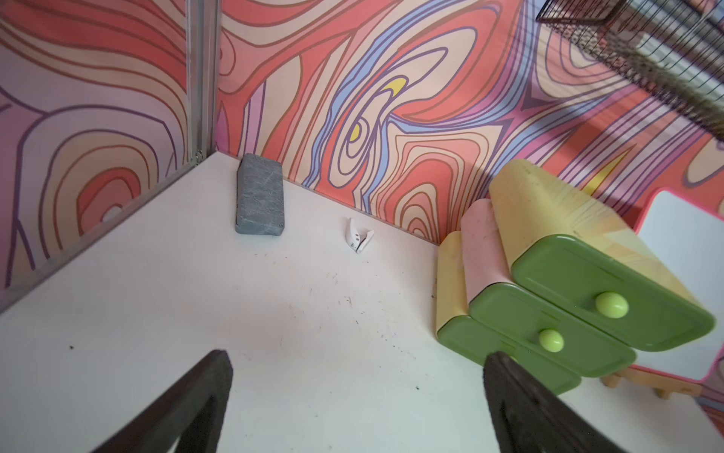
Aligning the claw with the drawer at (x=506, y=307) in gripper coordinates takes 17.4 cm right and 13.7 cm down.
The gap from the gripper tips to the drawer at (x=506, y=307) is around 27.8 cm.
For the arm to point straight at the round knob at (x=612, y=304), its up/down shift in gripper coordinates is 9.8 cm down.
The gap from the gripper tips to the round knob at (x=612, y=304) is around 30.1 cm.
